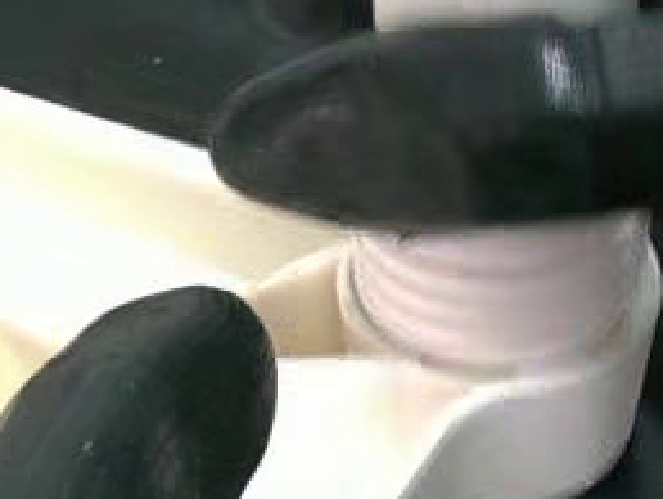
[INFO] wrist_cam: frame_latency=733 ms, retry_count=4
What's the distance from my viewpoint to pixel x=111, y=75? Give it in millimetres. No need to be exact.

Roughly 310 millimetres.

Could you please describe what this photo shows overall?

This is a blurry close-up with two dark, rounded gripper fingers, one reaching in from the right and one at the lower left. Near them is a pale plastic-looking object with a round, ridged part. The background on the left is bright and cream-coloured, with a dark area above it.

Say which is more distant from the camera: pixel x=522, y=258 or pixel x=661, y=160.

Looks like pixel x=522, y=258.

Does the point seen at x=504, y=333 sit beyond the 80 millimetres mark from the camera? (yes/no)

Yes.

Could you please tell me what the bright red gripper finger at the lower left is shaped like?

It's black, not red, with a rounded tip.

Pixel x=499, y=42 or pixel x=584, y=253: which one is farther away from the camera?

Pixel x=584, y=253, I'd say.

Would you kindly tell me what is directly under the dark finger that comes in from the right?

A pale, round, ridged part.

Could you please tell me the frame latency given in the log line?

The frame latency in the log line is 733 ms.

